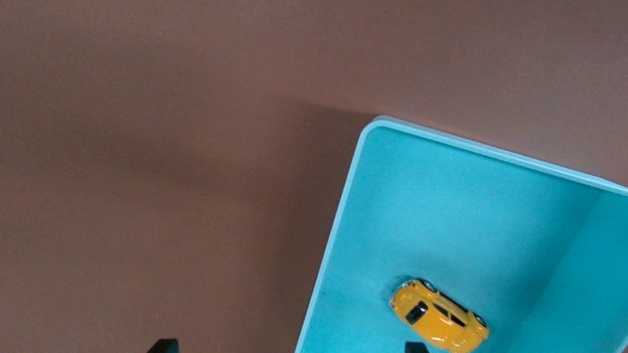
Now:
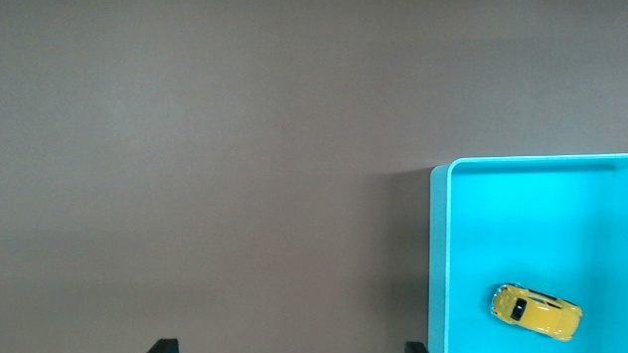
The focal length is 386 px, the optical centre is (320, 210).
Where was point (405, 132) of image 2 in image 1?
[354, 56]
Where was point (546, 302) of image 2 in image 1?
[450, 315]
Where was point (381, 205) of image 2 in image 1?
[297, 142]
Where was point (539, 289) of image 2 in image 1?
[452, 296]
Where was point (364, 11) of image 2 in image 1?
out of view
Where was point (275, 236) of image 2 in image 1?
[161, 141]
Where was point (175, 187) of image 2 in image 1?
[42, 39]
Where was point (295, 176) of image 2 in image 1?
[198, 72]
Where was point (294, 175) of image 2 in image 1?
[197, 70]
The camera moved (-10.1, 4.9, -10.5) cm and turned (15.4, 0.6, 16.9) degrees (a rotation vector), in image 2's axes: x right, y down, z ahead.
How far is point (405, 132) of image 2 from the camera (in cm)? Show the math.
Same point in image 1: (354, 56)
Lens distortion: small
With the camera's turn undone = (354, 56) rotated by (-15.4, -0.6, -16.9) degrees = (319, 163)
Disparity in x = 319 - 405 = -86 px
Pixels from centre = 319 - 320 = -1 px
Depth = (focal length × move right - pixels from centre × move ahead) / disparity = (386 × (-10.1) - (-1) × (-10.5)) / (-86) = (-3898.6 - 10.5) / (-86) = -3909.1 / (-86) = 45.5 cm
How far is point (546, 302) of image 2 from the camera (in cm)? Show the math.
Same point in image 1: (450, 315)
Lens distortion: small
With the camera's turn undone = (450, 315) rotated by (-15.4, -0.6, -16.9) degrees = (502, 387)
Disparity in y = 387 - 302 = 85 px
Pixels from centre = 387 - 210 = 177 px
Depth = (focal length × move down - pixels from centre × move ahead) / disparity = (386 × 4.9 - 177 × (-10.5)) / 85 = (1891.4 - (-1858.5)) / 85 = 3749.9 / 85 = 44.1 cm
